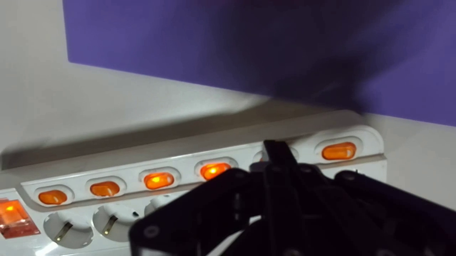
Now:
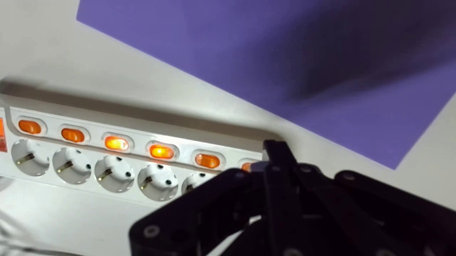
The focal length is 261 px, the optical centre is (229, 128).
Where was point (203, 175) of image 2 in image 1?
hidden
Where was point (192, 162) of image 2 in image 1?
hidden
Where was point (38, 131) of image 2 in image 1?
[64, 199]
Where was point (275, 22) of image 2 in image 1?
out of view
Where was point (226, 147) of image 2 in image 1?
hidden
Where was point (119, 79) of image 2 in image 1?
[136, 110]
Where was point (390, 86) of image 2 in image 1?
out of view
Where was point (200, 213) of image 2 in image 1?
on the gripper
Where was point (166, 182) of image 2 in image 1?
hidden
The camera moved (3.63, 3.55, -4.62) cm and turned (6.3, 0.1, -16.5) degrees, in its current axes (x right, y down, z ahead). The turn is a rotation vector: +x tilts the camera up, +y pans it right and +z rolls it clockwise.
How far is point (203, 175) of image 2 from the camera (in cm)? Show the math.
In image 1: hidden, so can't triangulate
Estimated depth ≈ 24.5 cm
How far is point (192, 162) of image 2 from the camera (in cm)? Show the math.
In image 1: hidden, so can't triangulate
Estimated depth ≈ 23.5 cm
